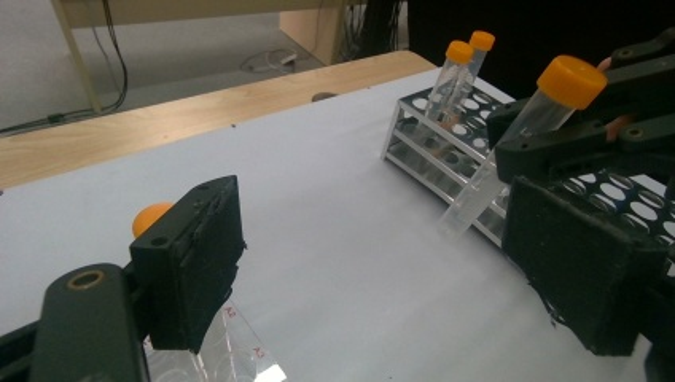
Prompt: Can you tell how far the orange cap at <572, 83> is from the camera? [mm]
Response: Approximately 125 millimetres.

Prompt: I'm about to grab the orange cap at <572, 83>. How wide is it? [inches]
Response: Approximately 0.8 inches.

